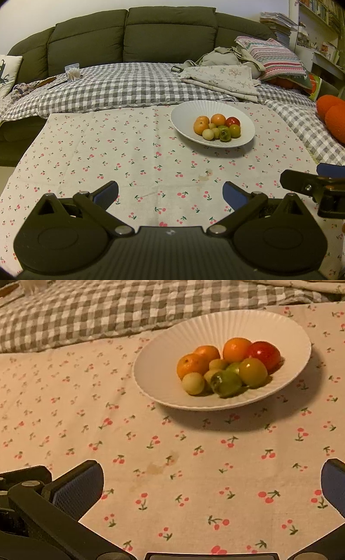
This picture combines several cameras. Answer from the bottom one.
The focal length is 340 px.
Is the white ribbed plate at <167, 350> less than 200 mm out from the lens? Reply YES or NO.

NO

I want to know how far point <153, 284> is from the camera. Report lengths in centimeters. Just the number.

59.3

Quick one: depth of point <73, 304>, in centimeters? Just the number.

62.2

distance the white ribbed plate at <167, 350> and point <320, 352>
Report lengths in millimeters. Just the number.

205

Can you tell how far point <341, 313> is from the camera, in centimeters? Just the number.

42.7

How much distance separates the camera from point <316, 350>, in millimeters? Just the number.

400

